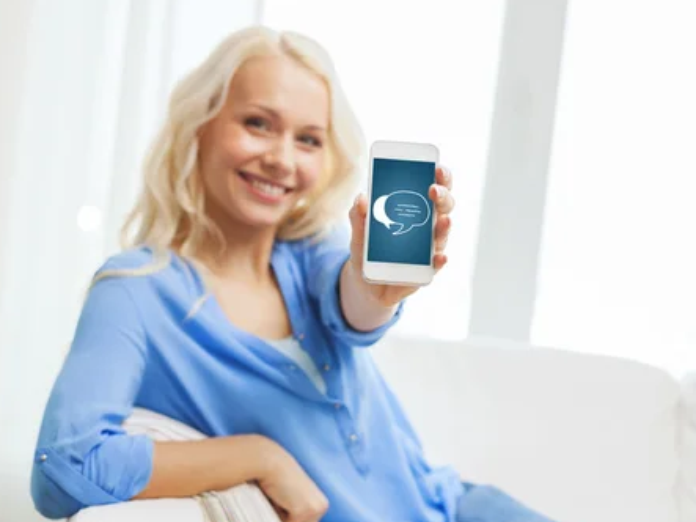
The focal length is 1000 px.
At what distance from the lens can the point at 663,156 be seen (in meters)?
2.23

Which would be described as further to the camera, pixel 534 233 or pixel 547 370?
pixel 534 233

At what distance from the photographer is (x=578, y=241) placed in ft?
7.39

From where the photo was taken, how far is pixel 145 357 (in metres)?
1.31

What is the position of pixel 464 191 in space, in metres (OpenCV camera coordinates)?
(0.26, -0.16, 2.26)

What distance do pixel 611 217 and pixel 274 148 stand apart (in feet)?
3.48

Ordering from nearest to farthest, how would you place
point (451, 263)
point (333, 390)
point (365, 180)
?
point (333, 390)
point (365, 180)
point (451, 263)

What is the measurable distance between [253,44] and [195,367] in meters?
0.48

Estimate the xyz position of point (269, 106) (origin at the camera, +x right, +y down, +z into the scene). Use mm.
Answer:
(-112, -221, 1426)

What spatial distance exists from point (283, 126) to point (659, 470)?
895mm

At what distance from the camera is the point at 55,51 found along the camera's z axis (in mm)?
1988

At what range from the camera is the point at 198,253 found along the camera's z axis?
1459 millimetres

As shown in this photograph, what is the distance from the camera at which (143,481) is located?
121 cm

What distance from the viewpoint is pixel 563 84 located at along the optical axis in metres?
2.27

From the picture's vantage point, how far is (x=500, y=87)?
7.45 feet

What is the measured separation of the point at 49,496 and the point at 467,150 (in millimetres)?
1336

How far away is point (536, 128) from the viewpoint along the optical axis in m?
2.27

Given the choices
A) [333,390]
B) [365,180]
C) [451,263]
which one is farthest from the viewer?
[451,263]

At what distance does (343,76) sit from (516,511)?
1.09 m

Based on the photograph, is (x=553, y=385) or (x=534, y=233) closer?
(x=553, y=385)

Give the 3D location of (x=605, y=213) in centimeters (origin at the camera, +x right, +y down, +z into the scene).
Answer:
(57, -11, 223)

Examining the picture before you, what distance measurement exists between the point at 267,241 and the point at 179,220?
0.44ft

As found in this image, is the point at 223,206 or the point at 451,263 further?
the point at 451,263
